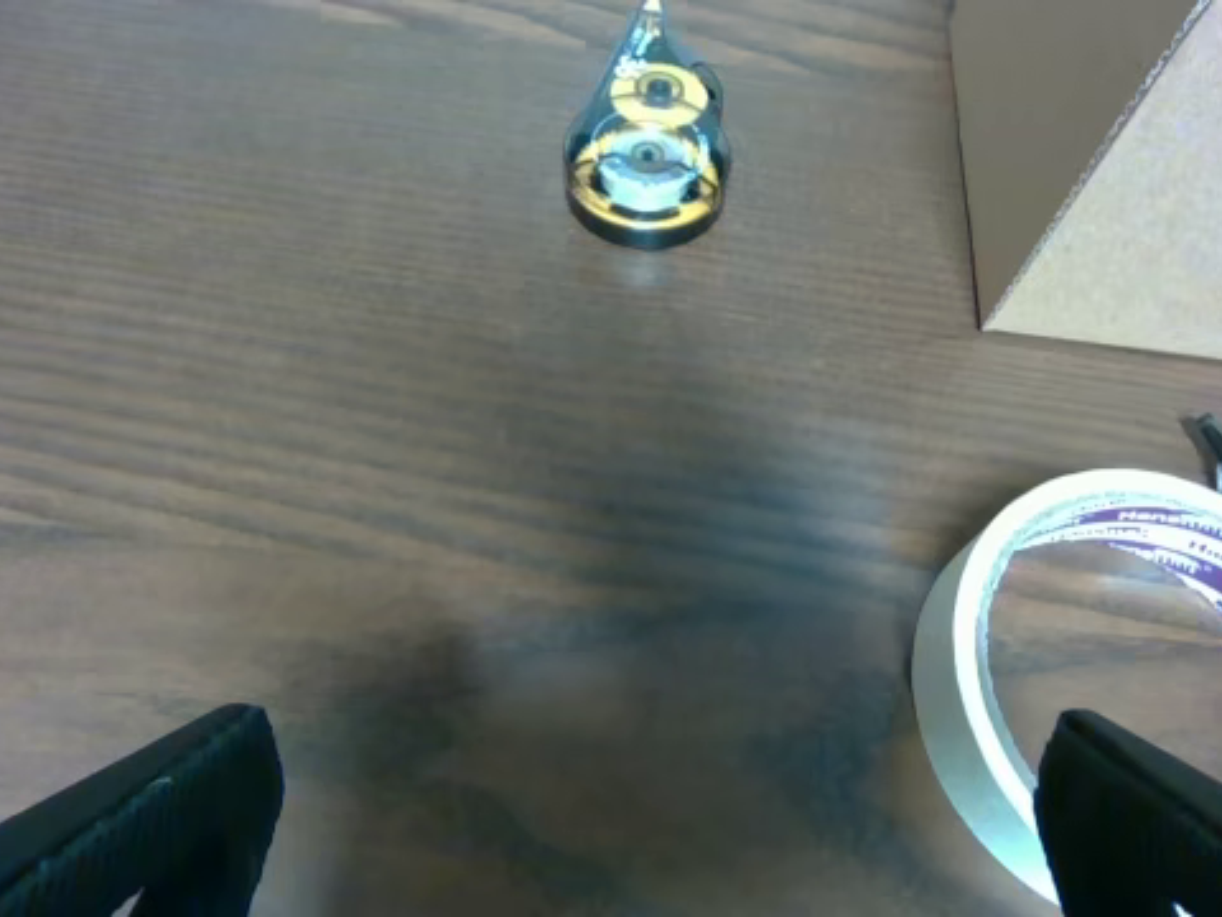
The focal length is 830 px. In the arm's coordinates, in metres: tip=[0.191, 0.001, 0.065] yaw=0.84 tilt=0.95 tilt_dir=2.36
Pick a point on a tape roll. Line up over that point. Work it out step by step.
Tape roll: at (1136, 510)
Where the gripper would land: (620, 815)
Offset right in the picture ≈ 0.112 m
Offset up in the picture ≈ 0.061 m
Picture right, in the arm's axes = (cos(yaw), sin(yaw)) = (cos(0.84), sin(0.84)) = (0.667, 0.745)
Picture up, in the arm's axes = (-sin(yaw), cos(yaw)) = (-0.745, 0.667)
Move = offset right × picture right + offset up × picture up = 0.112 × (0.667, 0.745) + 0.061 × (-0.745, 0.667) = (0.029, 0.124) m
New position = tip + move = (0.191, 0.001) + (0.029, 0.124) = (0.220, 0.125) m
Length of the move = √(0.029² + 0.124²) = 0.127 m
Lined up to begin with (within 0.02 m)? 0.127 ≥ 0.02, so no
